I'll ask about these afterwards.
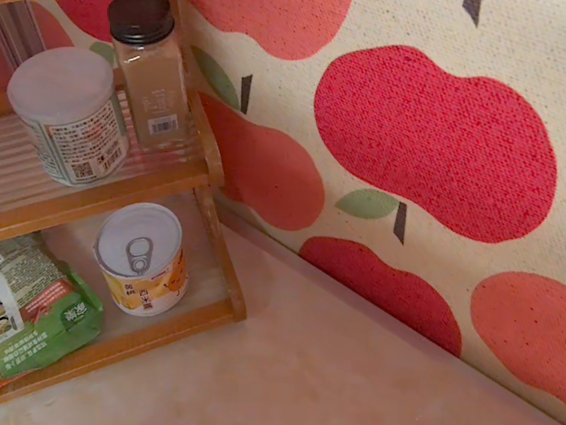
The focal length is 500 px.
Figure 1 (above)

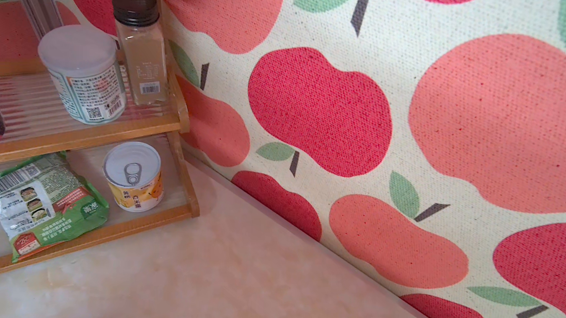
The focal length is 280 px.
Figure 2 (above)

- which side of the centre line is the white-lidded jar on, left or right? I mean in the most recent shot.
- left
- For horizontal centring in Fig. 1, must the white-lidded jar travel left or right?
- right
